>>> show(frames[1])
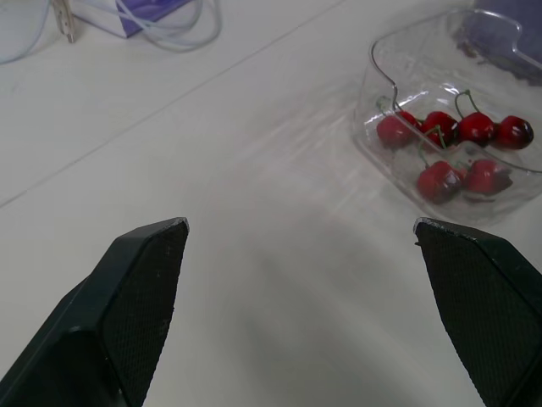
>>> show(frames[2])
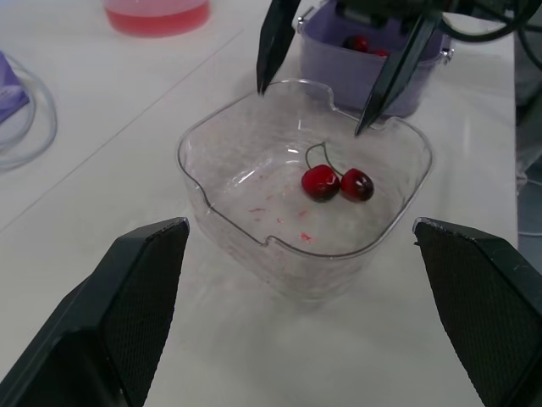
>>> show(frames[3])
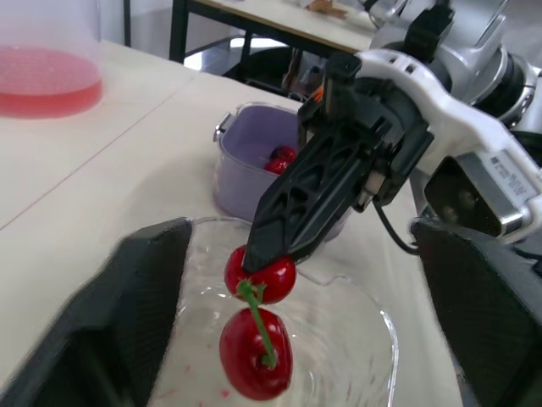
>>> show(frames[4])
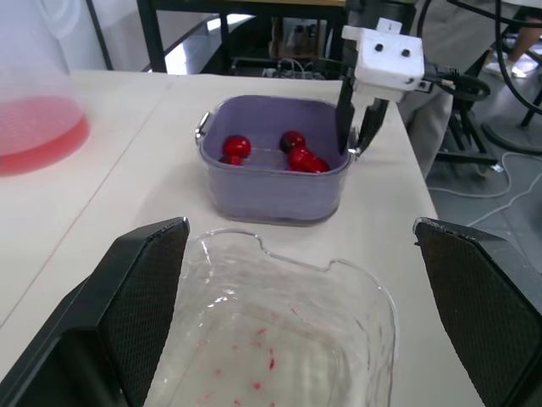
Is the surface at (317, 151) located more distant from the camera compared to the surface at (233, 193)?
Yes.
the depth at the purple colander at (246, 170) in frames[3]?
11.6 inches.
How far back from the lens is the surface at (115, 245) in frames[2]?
2.9 inches.
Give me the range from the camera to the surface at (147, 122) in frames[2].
14.1 inches.
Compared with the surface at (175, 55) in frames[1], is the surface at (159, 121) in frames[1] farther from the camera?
No.
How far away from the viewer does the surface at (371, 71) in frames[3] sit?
6.0 inches.
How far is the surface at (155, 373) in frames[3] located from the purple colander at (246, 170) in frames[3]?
9.1 inches.
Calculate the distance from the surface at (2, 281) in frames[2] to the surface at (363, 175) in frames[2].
11.3 inches.
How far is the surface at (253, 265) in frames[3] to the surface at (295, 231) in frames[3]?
0.8 inches.
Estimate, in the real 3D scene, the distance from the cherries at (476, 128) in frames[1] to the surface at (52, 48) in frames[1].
15.8 inches.
